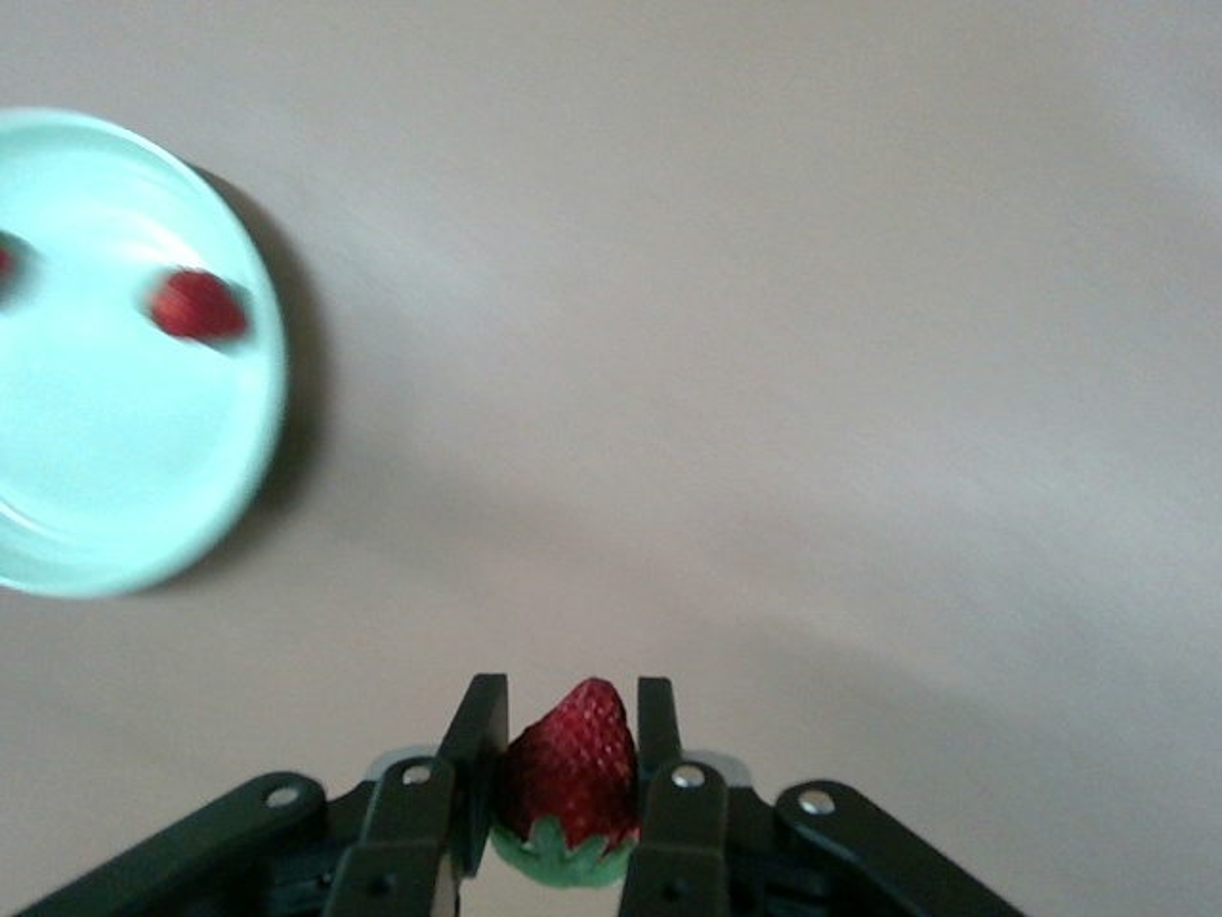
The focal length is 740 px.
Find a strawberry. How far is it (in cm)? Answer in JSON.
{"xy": [197, 306], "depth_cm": 29.7}
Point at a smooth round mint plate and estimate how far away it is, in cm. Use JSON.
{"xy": [138, 430], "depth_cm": 32.3}
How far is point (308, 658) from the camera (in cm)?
33.1
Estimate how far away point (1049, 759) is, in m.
0.308
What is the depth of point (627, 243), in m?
0.306
